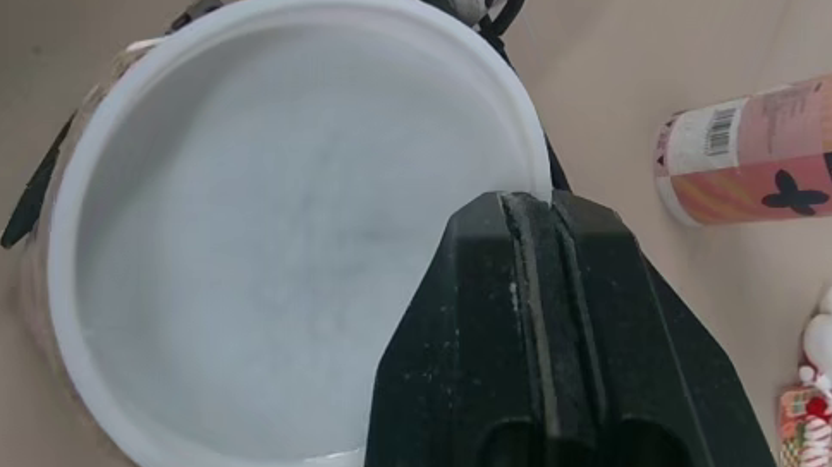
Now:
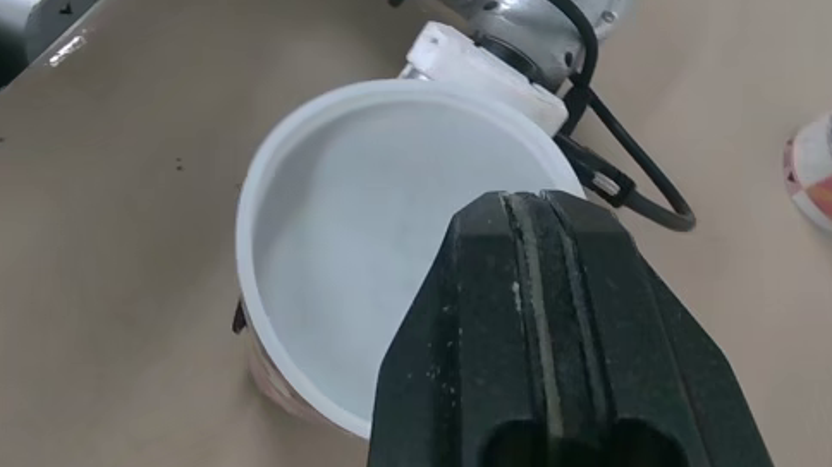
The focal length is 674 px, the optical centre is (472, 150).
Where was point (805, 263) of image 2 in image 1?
[649, 247]
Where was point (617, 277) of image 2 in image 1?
on the gripper
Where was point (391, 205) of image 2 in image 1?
[243, 214]
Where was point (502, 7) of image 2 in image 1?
out of view
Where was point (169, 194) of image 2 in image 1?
out of view
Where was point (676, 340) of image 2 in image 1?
on the gripper
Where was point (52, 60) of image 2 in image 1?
out of view
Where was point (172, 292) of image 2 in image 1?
out of view
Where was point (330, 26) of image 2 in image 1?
out of view
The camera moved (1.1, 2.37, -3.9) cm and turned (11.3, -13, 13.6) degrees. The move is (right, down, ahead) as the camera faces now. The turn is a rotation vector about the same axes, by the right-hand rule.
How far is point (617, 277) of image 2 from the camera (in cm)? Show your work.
In image 1: it moves with the camera, so can't triangulate
Depth by eye ≈ 7.0 cm
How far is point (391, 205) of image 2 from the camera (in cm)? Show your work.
In image 1: (243, 214)
Lens distortion: small
Without the rotation = (243, 214) rotated by (-11.3, 13, -13.6) degrees = (433, 380)
Shift in y = 380 − 205 = 175 px
Pixels from centre = 380 − 150 = 230 px
Depth = (focal length × move down − pixels from centre × move ahead) ÷ shift = (674 × 2.37 − 230 × (-3.9)) ÷ 175 = (1597.38 − (-897)) ÷ 175 = 2494.38 ÷ 175 = 14.3 cm
